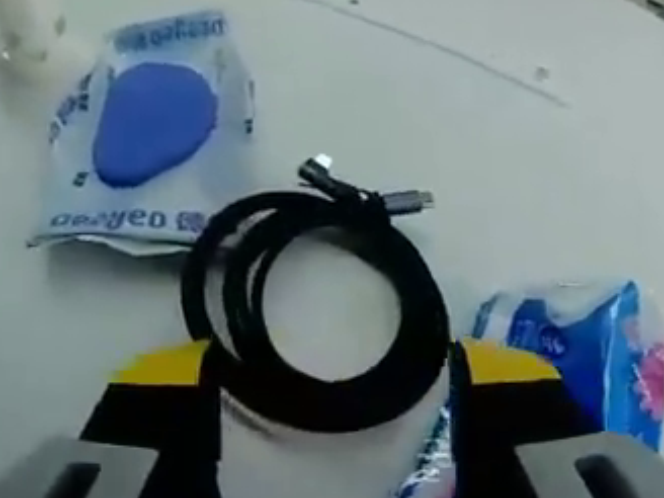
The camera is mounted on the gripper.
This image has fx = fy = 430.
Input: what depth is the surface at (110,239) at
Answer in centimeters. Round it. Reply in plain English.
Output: The estimated depth of the surface at (110,239) from the camera is 17 cm.
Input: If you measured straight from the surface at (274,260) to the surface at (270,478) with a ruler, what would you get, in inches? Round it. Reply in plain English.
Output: Straight-line distance, the surface at (274,260) to the surface at (270,478): 4 in.
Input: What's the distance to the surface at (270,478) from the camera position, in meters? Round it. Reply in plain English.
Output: The surface at (270,478) appears at a camera distance of 0.14 m.
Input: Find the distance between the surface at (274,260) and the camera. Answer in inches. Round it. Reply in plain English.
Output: The distance from the camera to the surface at (274,260) is 7 in.
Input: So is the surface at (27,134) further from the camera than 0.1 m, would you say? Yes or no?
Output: Yes.
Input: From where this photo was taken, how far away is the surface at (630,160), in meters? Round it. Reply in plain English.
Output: Relative to the camera, the surface at (630,160) sits at a depth of 0.27 m.
